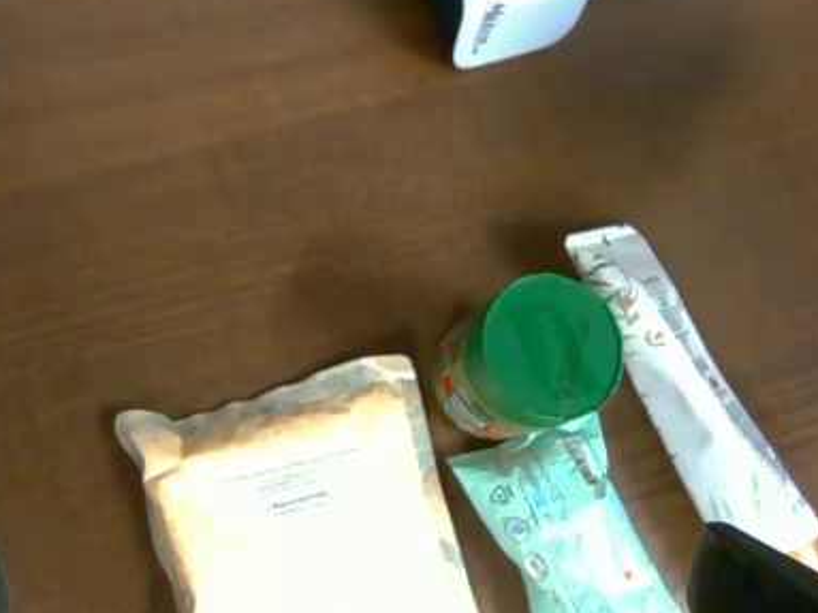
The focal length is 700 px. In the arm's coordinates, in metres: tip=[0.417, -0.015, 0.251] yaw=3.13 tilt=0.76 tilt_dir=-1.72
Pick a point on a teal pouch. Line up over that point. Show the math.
Teal pouch: at (537, 488)
Spot straight below the gripper: (280, 541)
Gap right in the picture ≈ 0.123 m
Gap up in the picture ≈ 0.025 m
Picture right, in the arm's axes = (cos(yaw), sin(yaw)) = (cos(3.13), sin(3.13)) = (-1.000, 0.012)
Picture up, in the arm's axes = (-sin(yaw), cos(yaw)) = (-0.012, -1.000)
Move = gap right × picture right + gap up × picture up = 0.123 × (-1.000, 0.012) + 0.025 × (-0.012, -1.000) = (-0.123, -0.024) m
Target = tip + move = (0.417, -0.015) + (-0.123, -0.024) = (0.294, -0.039) m
Distance to move = √((-0.123)² + (-0.024)²) = 0.125 m
Lined up to begin with (within 0.02 m)? 0.125 ≥ 0.02, so no
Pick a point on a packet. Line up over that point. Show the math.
Packet: at (300, 515)
Spot straight below the gripper: (280, 541)
Gap right in the picture ≈ 0.009 m
Gap up in the picture ≈ 0.011 m
Picture right, in the arm's axes = (cos(yaw), sin(yaw)) = (cos(3.13), sin(3.13)) = (-1.000, 0.012)
Picture up, in the arm's axes = (-sin(yaw), cos(yaw)) = (-0.012, -1.000)
Move = gap right × picture right + gap up × picture up = 0.009 × (-1.000, 0.012) + 0.011 × (-0.012, -1.000) = (-0.009, -0.011) m
Target = tip + move = (0.417, -0.015) + (-0.009, -0.011) = (0.408, -0.026) m
Distance to move = √((-0.009)² + (-0.011)²) = 0.014 m
Lined up to begin with (within 0.02 m)? 0.014 < 0.02, so yes
